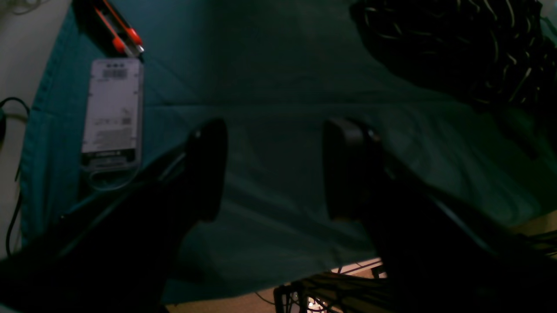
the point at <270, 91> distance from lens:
29.4 cm
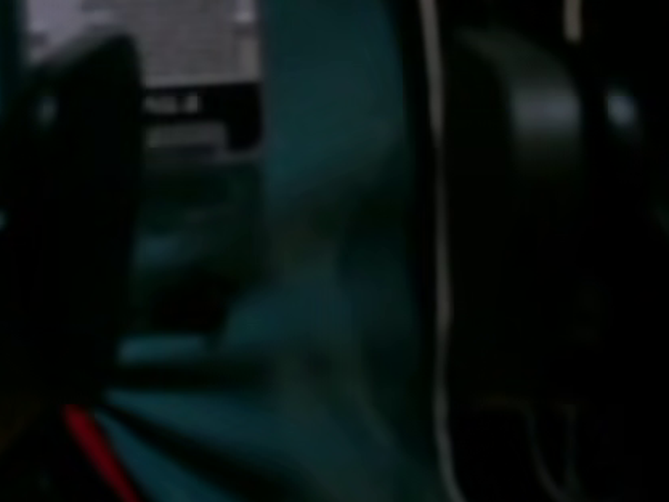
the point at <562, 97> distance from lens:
7.8 cm
